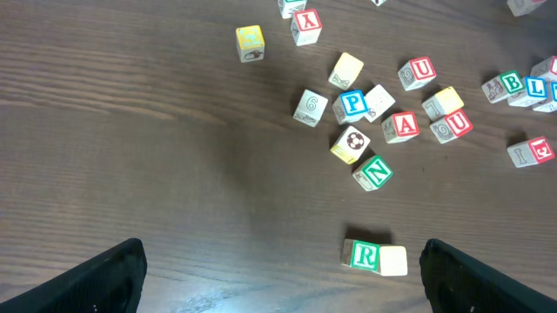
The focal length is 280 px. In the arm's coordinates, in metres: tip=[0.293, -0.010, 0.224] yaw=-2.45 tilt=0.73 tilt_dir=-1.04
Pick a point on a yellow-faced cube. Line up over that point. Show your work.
Yellow-faced cube: pixel (250, 40)
Where the gripper would land: (250, 239)
Gap right in the image ~ -0.010 m
Gap up in the image ~ 0.231 m
Image right, in the arm's axes = (cos(yaw), sin(yaw)) = (cos(-2.45), sin(-2.45)) = (-0.770, -0.638)
Image up, in the arm's axes = (-sin(yaw), cos(yaw)) = (0.638, -0.770)
Move = gap right * image right + gap up * image up = -0.010 * (-0.770, -0.638) + 0.231 * (0.638, -0.770) = (0.155, -0.171) m
New position = tip + move = (0.293, -0.010) + (0.155, -0.171) = (0.448, -0.181) m
Length of the move = sqrt(0.155**2 + (-0.171)**2) = 0.231 m
Lined up already (within 0.02 m)? 0.231 >= 0.02, so no
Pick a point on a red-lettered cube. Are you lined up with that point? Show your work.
Red-lettered cube: pixel (401, 129)
Where the gripper would land: (250, 239)
Gap right in the image ~ 0.174 m
Gap up in the image ~ 0.127 m
Image right, in the arm's axes = (cos(yaw), sin(yaw)) = (cos(-2.45), sin(-2.45)) = (-0.770, -0.638)
Image up, in the arm's axes = (-sin(yaw), cos(yaw)) = (0.638, -0.770)
Move = gap right * image right + gap up * image up = 0.174 * (-0.770, -0.638) + 0.127 * (0.638, -0.770) = (-0.053, -0.209) m
New position = tip + move = (0.293, -0.010) + (-0.053, -0.209) = (0.240, -0.219) m
Length of the move = sqrt((-0.053)**2 + (-0.209)**2) = 0.216 m
Lined up (within 0.02 m)? 0.216 >= 0.02, so no
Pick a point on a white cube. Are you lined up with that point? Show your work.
White cube: pixel (312, 104)
Where the gripper would land: (250, 239)
Gap right in the image ~ 0.065 m
Gap up in the image ~ 0.152 m
Image right, in the arm's axes = (cos(yaw), sin(yaw)) = (cos(-2.45), sin(-2.45)) = (-0.770, -0.638)
Image up, in the arm's axes = (-sin(yaw), cos(yaw)) = (0.638, -0.770)
Move = gap right * image right + gap up * image up = 0.065 * (-0.770, -0.638) + 0.152 * (0.638, -0.770) = (0.047, -0.159) m
New position = tip + move = (0.293, -0.010) + (0.047, -0.159) = (0.340, -0.169) m
Length of the move = sqrt(0.047**2 + (-0.159)**2) = 0.166 m
Lined up (within 0.02 m)? 0.166 >= 0.02, so no
